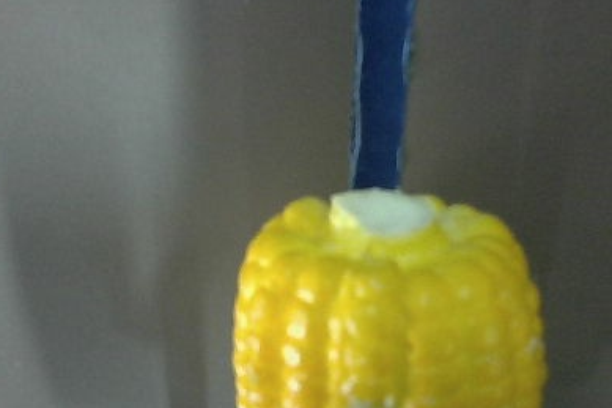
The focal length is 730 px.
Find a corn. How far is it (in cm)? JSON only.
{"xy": [387, 355], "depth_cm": 9.8}
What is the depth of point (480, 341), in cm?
10.0
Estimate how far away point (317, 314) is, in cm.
10.2
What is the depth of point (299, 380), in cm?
10.3
